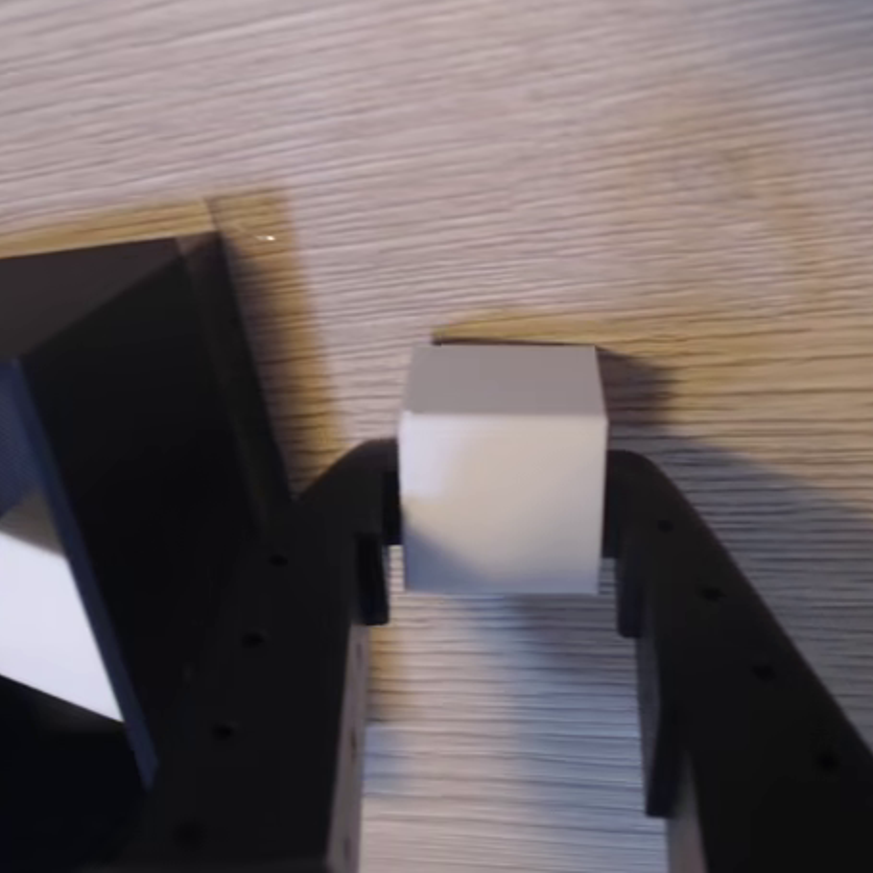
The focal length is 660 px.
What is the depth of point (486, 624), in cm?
16.3
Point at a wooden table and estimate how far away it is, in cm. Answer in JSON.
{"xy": [755, 162], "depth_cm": 12.5}
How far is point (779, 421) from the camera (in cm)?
13.3
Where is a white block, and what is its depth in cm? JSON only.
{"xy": [505, 467], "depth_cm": 11.5}
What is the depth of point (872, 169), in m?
0.120
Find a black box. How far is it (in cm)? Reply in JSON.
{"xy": [121, 334], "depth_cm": 12.4}
